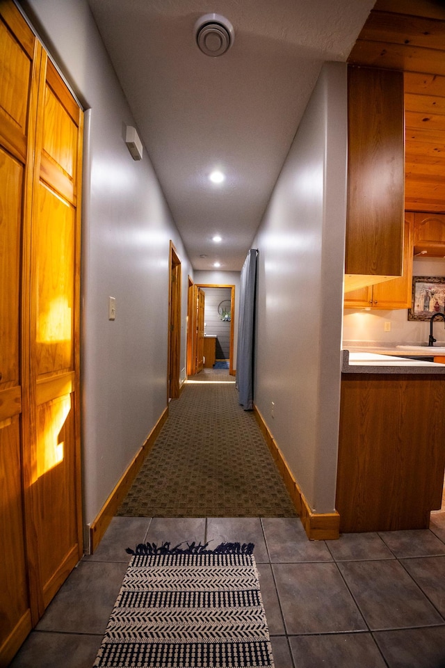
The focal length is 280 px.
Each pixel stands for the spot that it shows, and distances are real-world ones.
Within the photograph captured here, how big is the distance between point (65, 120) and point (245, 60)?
0.96m

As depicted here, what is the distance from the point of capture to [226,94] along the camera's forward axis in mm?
1629

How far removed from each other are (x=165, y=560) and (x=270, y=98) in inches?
99.4

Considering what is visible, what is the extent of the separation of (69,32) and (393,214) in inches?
64.4

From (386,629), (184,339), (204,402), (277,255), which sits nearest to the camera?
(386,629)

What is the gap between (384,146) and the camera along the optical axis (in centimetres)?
145

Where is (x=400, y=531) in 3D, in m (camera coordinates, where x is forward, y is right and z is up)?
(1.51, 0.97, -1.07)

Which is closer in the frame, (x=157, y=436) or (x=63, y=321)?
(x=63, y=321)

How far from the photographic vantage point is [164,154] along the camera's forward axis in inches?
88.0

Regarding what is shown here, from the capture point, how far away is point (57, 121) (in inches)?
41.5

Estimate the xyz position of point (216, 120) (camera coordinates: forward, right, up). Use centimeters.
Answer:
(184, -4, 141)

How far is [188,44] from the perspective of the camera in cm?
134

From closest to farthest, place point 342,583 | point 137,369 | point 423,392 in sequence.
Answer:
point 342,583, point 423,392, point 137,369

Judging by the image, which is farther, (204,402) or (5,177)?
(204,402)

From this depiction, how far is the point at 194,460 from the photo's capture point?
2270 mm

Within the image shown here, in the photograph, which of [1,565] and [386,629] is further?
[386,629]

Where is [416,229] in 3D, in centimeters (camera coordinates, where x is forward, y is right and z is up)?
(298, 209, 112)

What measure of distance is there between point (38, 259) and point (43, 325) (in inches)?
9.1

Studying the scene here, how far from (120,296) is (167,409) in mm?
1922

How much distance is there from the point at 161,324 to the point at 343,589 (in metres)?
2.32

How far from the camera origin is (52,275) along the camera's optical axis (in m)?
1.06

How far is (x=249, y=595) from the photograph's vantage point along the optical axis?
3.62 feet

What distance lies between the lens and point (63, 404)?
45.2 inches
